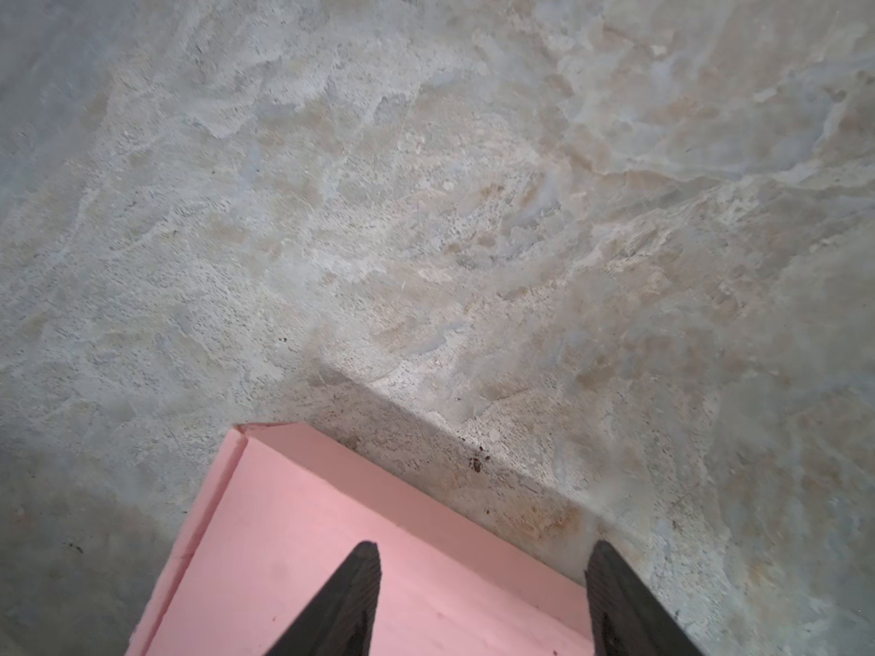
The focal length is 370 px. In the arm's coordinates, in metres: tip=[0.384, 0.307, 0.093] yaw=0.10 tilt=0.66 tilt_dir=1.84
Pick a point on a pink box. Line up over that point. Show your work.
Pink box: at (292, 499)
Spot straight below the gripper: (492, 504)
Gap right in the picture ≈ -0.073 m
Gap up in the picture ≈ 0.008 m
Picture right, in the arm's axes = (cos(yaw), sin(yaw)) = (cos(0.10), sin(0.10)) = (0.995, 0.100)
Picture up, in the arm's axes = (-sin(yaw), cos(yaw)) = (-0.100, 0.995)
Move = gap right × picture right + gap up × picture up = -0.073 × (0.995, 0.100) + 0.008 × (-0.100, 0.995) = (-0.073, 0.001) m
Target = tip + move = (0.384, 0.307) + (-0.073, 0.001) = (0.311, 0.308) m
Distance to move = √((-0.073)² + 0.001²) = 0.073 m
Lined up already (within 0.02 m)? 0.073 ≥ 0.02, so no
